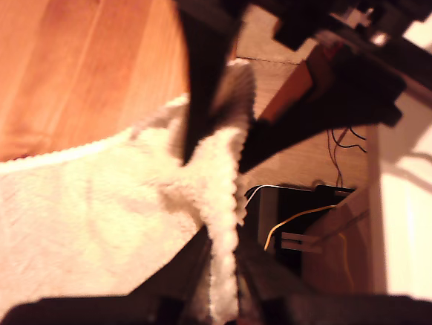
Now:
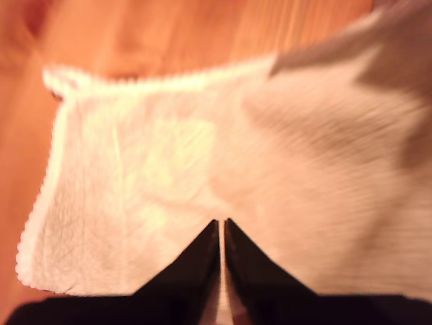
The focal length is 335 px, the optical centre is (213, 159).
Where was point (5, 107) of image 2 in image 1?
out of view
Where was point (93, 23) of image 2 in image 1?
out of view
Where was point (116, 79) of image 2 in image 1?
[6, 162]
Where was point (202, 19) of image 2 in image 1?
[89, 105]
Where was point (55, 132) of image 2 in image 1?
out of view
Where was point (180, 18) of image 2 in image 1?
[69, 105]
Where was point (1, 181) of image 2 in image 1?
out of view
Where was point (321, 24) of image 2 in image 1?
hidden
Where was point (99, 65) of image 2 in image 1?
out of view
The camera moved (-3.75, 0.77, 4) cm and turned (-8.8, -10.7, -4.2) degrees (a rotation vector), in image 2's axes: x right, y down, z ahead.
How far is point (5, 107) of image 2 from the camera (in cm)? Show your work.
Same point in image 1: out of view, so can't triangulate
Depth ~ 24.5 cm
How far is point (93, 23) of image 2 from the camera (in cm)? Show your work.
Same point in image 1: out of view, so can't triangulate
Depth ~ 25.6 cm
